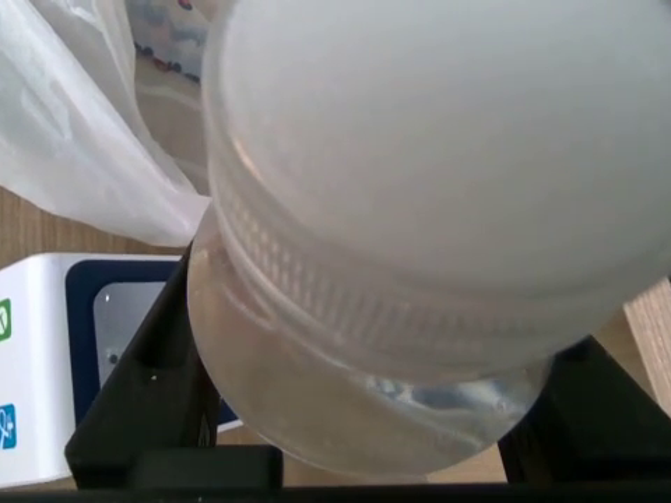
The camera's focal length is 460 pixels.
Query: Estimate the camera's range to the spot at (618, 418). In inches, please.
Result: 2.9
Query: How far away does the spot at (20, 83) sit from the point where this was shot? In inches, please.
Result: 7.7
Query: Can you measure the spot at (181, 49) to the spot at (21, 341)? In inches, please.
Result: 10.5
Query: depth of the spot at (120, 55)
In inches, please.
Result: 8.5
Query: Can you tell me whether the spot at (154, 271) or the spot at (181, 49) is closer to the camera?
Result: spot at (154, 271)
